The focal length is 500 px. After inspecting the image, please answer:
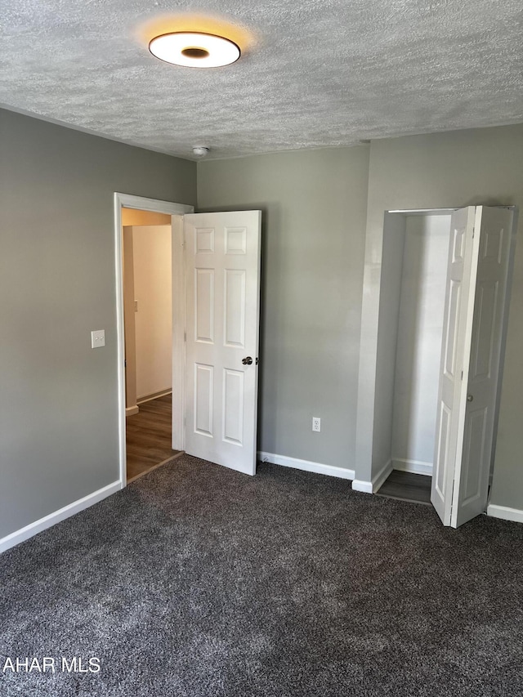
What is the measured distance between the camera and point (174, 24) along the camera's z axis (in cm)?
168

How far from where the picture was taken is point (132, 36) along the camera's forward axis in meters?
1.76

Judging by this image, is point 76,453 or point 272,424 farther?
point 272,424

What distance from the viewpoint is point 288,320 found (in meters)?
4.02

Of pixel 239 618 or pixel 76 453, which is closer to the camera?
pixel 239 618

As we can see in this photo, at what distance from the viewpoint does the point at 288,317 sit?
4.02 m

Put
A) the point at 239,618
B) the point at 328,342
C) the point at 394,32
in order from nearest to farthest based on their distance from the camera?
the point at 394,32
the point at 239,618
the point at 328,342

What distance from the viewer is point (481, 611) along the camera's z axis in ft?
8.00

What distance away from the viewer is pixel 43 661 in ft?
6.95

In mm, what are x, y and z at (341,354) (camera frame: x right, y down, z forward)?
(616, 44, 3828)

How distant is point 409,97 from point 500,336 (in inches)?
62.9

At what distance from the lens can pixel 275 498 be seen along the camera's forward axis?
3.59 metres

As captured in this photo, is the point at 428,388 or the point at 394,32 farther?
the point at 428,388

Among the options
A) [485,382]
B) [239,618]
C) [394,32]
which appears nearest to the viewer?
[394,32]

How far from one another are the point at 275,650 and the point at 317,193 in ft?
9.74

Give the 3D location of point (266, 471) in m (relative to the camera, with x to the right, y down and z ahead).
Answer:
(0.04, 1.00, 4.07)

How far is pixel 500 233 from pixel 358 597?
7.26 feet

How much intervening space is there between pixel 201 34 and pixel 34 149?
5.28ft

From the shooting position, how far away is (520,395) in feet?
10.4

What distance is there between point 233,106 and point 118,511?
2630 millimetres

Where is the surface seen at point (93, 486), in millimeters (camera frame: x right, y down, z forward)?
(-1177, 968, 3508)

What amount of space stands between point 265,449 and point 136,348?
94.8 inches

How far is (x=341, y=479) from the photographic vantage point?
3945mm
